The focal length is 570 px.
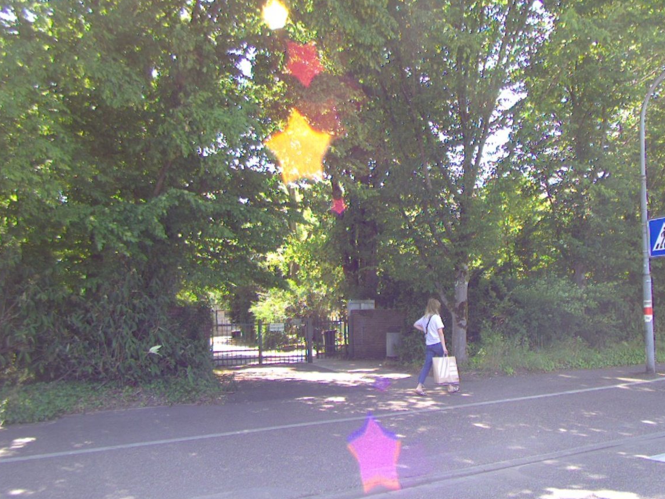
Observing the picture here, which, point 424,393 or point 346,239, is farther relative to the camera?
point 346,239

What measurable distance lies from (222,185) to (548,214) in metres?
9.09

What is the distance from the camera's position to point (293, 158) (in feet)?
32.0

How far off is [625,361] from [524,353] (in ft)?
8.37

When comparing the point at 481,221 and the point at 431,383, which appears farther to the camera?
the point at 481,221

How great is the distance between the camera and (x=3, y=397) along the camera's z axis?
24.9ft

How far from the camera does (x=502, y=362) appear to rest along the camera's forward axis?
11.9 m

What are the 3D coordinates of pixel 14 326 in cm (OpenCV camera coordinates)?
(-501, 118, 923)

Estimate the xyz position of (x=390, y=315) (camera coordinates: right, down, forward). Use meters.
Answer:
(1.90, 2.07, 18.35)

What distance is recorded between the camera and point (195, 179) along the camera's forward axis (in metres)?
10.4

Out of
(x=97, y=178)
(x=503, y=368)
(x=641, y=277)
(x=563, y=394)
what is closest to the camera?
(x=563, y=394)

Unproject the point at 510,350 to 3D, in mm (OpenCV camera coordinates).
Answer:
(3957, 2161, 12420)

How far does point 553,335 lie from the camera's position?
13757 mm

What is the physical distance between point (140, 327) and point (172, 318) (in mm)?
2576

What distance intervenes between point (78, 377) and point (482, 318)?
9.72m

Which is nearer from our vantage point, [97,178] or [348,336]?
[97,178]

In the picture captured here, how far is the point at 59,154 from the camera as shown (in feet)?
25.9

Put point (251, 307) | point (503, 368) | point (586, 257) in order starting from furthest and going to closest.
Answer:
point (251, 307) → point (586, 257) → point (503, 368)

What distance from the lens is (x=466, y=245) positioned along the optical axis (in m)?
12.2

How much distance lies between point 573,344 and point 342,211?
10.0 meters

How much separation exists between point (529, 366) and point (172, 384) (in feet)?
23.8

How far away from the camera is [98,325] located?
913 cm

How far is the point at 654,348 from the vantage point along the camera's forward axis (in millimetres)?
13988
